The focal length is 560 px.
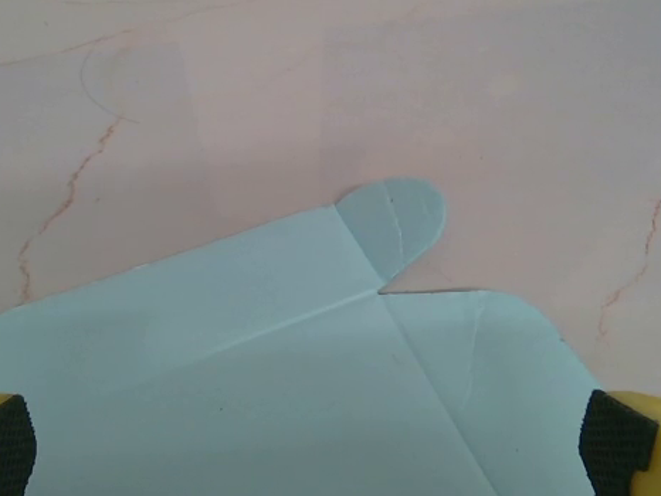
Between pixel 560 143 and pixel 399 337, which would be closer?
pixel 399 337

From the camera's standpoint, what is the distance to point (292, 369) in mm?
162

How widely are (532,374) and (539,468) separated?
0.03 metres

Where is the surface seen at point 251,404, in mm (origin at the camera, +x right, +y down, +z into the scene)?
(-22, 43, 156)

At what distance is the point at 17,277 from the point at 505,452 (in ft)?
0.52

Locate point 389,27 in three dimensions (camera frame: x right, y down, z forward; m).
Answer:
(0.028, -0.105, 0.260)

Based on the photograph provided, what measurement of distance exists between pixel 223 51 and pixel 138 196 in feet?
0.29

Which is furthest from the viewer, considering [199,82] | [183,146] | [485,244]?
[199,82]

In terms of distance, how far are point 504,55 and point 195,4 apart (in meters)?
0.15

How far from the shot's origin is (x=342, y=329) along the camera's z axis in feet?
0.56

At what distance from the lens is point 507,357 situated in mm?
166

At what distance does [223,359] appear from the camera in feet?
0.54

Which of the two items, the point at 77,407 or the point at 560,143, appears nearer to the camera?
the point at 77,407

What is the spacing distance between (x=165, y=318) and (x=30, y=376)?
0.136 feet

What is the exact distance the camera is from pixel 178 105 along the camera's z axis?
22.8 cm

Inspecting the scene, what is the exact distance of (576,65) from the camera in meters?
0.24

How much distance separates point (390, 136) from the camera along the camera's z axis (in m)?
0.22

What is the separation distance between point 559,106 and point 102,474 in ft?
0.69

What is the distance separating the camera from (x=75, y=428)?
0.15 meters

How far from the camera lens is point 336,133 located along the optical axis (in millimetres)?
219

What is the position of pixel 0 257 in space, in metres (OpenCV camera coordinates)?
(-0.112, 0.003, 0.183)

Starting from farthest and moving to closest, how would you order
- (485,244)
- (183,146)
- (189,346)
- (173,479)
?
(183,146), (485,244), (189,346), (173,479)
